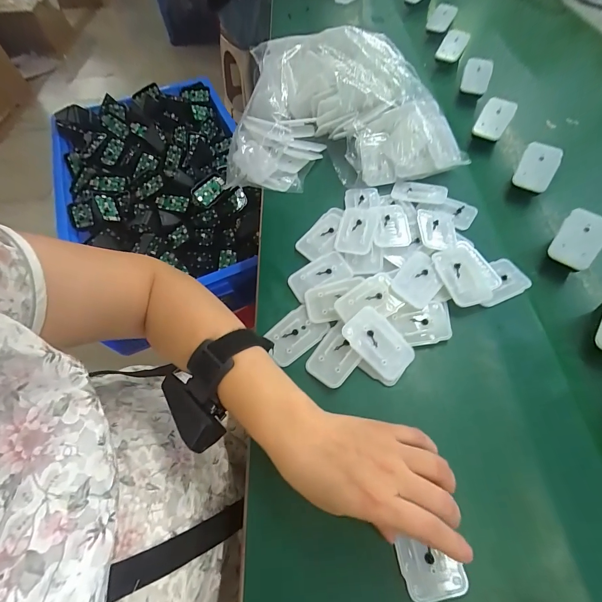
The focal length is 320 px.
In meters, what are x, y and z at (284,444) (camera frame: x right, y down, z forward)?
(-0.012, 0.104, 0.231)

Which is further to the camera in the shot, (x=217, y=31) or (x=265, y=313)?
(x=217, y=31)

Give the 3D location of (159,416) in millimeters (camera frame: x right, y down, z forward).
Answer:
(-153, 125, 346)

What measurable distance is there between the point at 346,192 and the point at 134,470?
15.46 inches

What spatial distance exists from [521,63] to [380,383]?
877 millimetres

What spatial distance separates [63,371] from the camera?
0.200 m

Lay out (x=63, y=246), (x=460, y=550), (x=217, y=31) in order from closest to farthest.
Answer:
(x=460, y=550)
(x=63, y=246)
(x=217, y=31)

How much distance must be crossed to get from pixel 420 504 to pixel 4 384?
25.8cm

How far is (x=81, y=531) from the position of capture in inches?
7.46

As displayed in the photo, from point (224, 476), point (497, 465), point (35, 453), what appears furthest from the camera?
point (224, 476)

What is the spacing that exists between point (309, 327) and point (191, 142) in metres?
0.519

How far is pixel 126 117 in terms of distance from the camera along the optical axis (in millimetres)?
710

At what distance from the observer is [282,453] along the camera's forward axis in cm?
23.2

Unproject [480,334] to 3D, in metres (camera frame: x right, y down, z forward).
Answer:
(0.181, 0.034, 0.322)

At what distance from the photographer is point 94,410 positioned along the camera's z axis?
0.212m

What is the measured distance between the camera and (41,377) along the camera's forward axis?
0.188 m

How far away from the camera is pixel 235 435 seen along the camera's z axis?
0.406m

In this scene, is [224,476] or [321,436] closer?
[321,436]

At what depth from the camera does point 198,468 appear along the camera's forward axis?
1.058ft

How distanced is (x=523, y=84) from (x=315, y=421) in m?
0.965

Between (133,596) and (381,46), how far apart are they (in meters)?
0.656

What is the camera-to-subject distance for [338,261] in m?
0.367

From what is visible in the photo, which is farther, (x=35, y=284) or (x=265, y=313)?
(x=265, y=313)
